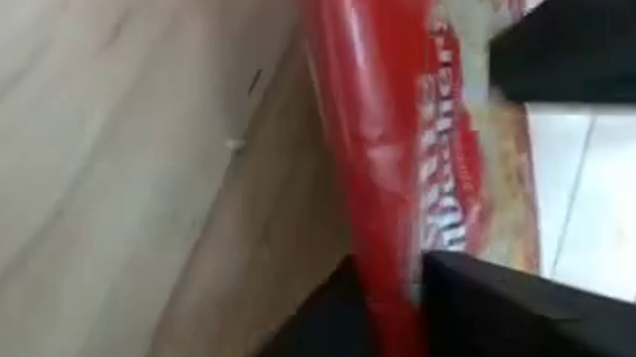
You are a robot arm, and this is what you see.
The camera is separated from the point at x=341, y=71 by 3.4 inches.
The camera is separated from the point at x=120, y=137 by 3.9 inches.
The camera is separated from the point at x=471, y=25 by 4.6 inches.
The camera is separated from the point at x=554, y=75 by 4.8 inches.
The camera is separated from the point at x=318, y=252 by 5.2 inches.
The camera is separated from the point at x=173, y=10 by 4.2 inches.
